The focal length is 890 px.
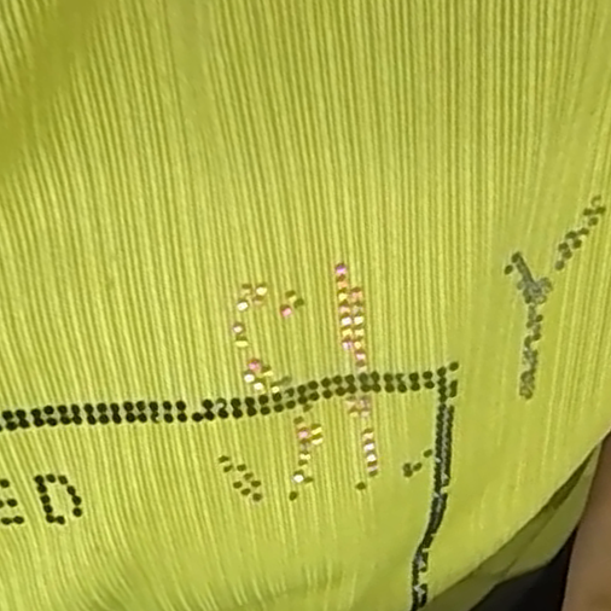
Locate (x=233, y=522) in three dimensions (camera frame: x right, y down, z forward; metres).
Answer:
(-0.014, 0.043, 0.178)

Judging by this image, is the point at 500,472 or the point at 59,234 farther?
the point at 500,472

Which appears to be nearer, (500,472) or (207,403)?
(207,403)

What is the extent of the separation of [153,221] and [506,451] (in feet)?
0.294

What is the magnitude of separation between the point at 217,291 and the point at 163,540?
53mm

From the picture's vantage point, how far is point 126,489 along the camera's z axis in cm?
17.3

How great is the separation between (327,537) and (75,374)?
5.9 centimetres

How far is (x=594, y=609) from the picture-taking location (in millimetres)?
206

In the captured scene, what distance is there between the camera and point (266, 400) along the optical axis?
0.543ft

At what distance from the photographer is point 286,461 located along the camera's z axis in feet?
0.567

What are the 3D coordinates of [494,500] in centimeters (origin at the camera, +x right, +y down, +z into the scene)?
(4.4, 4.5, 20.1)

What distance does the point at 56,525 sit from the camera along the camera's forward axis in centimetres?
18.0

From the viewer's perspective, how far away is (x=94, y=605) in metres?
0.190

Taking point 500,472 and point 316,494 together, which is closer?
point 316,494

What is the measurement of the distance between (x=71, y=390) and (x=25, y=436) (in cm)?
1.3

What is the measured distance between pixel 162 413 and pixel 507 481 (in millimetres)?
80

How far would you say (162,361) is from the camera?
0.545 ft

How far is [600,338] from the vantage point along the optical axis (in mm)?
175

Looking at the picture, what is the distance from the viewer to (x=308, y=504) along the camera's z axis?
0.580ft

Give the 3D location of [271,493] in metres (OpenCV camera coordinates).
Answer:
(-0.007, 0.037, 0.176)

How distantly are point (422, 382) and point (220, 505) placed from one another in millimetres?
47
